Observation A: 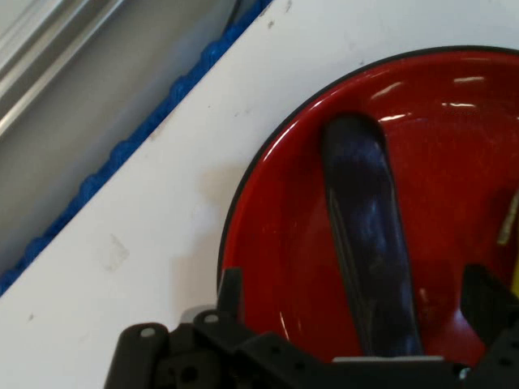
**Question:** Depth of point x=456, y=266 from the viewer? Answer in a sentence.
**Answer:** It's roughly 26.9 cm from the lens.

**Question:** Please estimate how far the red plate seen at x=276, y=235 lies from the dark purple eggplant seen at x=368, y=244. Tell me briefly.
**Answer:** Close to 6.2 cm.

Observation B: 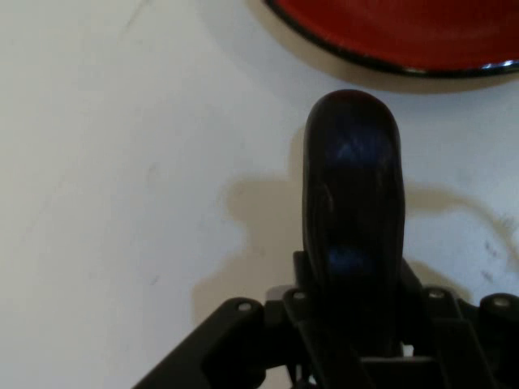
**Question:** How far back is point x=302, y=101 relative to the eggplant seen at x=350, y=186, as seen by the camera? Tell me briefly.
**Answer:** by 11.2 cm

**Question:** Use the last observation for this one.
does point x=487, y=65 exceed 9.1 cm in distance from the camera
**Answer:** yep

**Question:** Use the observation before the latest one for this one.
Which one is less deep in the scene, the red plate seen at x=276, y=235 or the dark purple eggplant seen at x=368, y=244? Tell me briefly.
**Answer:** The dark purple eggplant, it seems.

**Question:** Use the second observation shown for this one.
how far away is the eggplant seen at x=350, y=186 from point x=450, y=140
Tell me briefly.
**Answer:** Best guess: 11.5 cm.

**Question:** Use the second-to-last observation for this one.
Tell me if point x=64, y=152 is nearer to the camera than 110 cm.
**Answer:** yep

